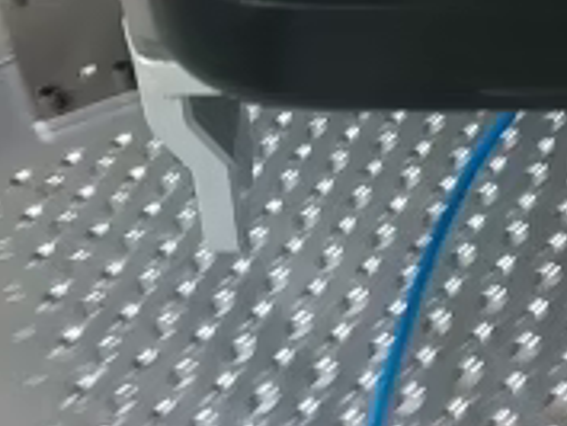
- What distance is pixel [46, 91] from the camera at? Answer in a sentence.
- From where the picture was taken, pixel [46, 91] is about 0.397 m away.
- Checking: how far is pixel [68, 245] from my camera right now? Answer in a sentence.
- The camera is separated from pixel [68, 245] by 0.353 m.
- Are the camera and pixel [56, 100] more than 0.58 m apart? Answer yes or no.
- no
- Which is nearest the camera out of pixel [11, 196] and pixel [1, 36]? Answer in a sentence.
- In the comparison between pixel [11, 196] and pixel [1, 36], the closer to the camera is pixel [11, 196].
- In this picture, how far from the camera is pixel [296, 193]? Answer in a sentence.
- From the lens, pixel [296, 193] is about 0.351 m away.
- What distance is pixel [213, 382] from the camera at? Answer in a sentence.
- Judging by eye, pixel [213, 382] is 0.308 m from the camera.
